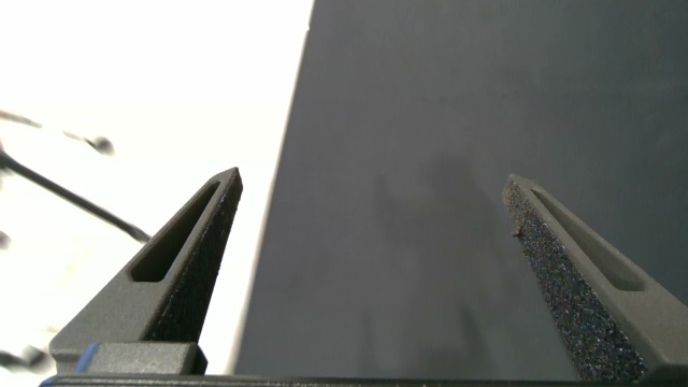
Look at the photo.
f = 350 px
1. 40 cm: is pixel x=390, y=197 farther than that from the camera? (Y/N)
N
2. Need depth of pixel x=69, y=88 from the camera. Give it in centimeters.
~28.4 cm
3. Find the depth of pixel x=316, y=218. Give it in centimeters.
~24.3 cm
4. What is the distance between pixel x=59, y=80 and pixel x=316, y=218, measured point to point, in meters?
~0.249 m
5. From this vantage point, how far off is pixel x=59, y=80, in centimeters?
~28.8 cm
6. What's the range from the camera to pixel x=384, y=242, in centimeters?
~23.7 cm
